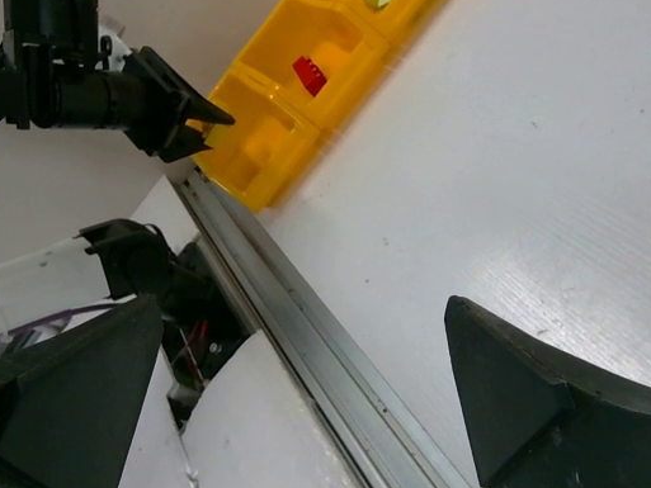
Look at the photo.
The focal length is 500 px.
Relative to the camera, the spot at pixel (x=38, y=268) sits at a depth of 45 cm.
Measured from the camera, the spot at pixel (x=114, y=171) sits behind the spot at pixel (x=1, y=9) by 17 cm.
From the viewpoint of this photo, the spot at pixel (x=12, y=441) is 8 cm away.
